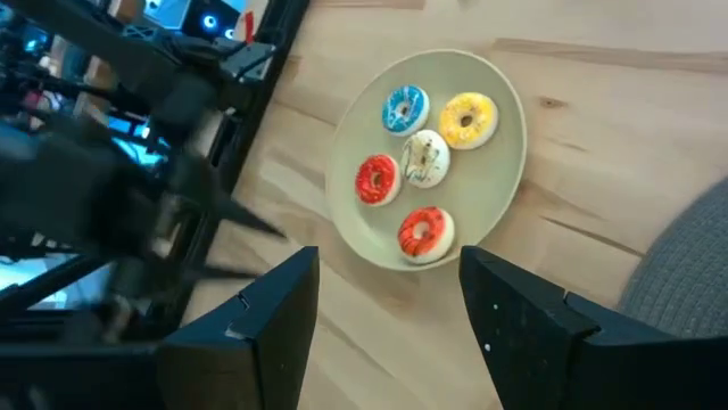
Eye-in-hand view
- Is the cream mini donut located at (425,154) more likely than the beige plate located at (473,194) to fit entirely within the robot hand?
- yes
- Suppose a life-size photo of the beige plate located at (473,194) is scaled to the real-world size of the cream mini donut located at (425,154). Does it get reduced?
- yes
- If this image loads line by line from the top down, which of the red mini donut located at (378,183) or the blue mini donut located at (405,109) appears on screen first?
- the blue mini donut
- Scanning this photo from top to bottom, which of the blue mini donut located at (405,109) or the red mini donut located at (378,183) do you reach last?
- the red mini donut
